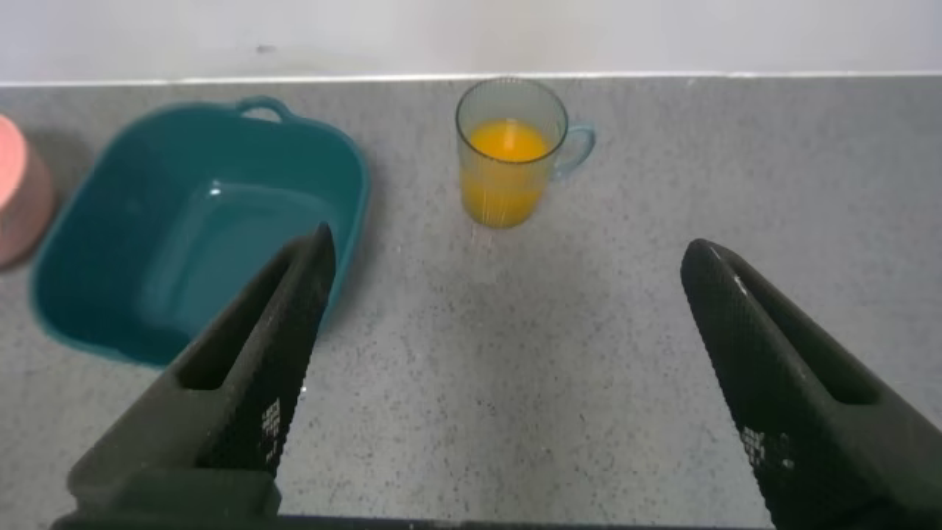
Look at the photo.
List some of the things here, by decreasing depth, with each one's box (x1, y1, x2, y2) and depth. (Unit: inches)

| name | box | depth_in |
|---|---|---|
| teal plastic basin | [31, 97, 369, 365] | 16.7 |
| glass mug | [456, 78, 596, 228] | 15.6 |

